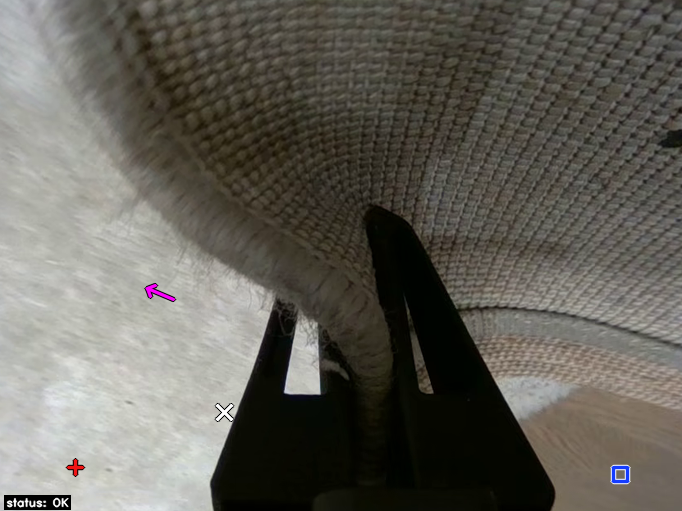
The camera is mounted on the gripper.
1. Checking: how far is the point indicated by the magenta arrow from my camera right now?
Close to 0.255 m.
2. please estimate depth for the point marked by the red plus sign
The depth is 0.390 m.
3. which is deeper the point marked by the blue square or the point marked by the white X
The point marked by the blue square lies farther out.
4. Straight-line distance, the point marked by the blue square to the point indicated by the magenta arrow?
Estimated: 0.396 m.
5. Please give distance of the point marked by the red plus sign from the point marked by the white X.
0.143 m
